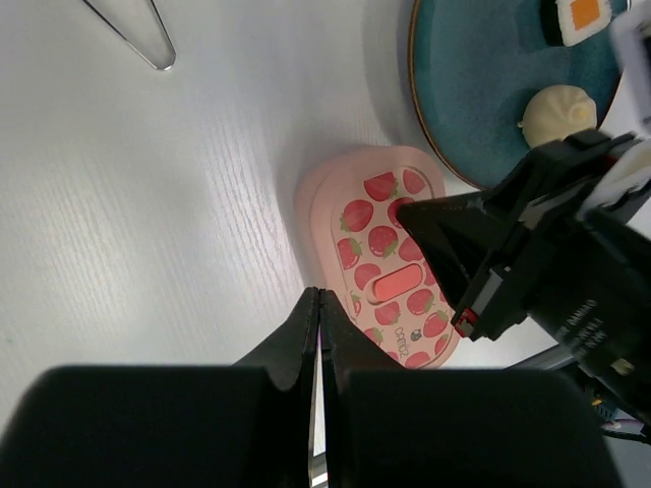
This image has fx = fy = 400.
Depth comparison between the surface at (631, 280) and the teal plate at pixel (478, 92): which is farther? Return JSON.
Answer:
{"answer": "teal plate at pixel (478, 92)"}
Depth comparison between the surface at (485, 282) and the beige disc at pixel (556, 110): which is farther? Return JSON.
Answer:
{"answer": "beige disc at pixel (556, 110)"}
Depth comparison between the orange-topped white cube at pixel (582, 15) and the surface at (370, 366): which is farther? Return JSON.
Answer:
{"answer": "orange-topped white cube at pixel (582, 15)"}
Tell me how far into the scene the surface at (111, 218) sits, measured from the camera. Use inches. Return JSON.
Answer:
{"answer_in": 9.8}
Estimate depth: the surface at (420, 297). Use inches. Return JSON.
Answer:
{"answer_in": 11.7}
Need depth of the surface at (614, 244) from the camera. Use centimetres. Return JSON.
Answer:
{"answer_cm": 14.9}
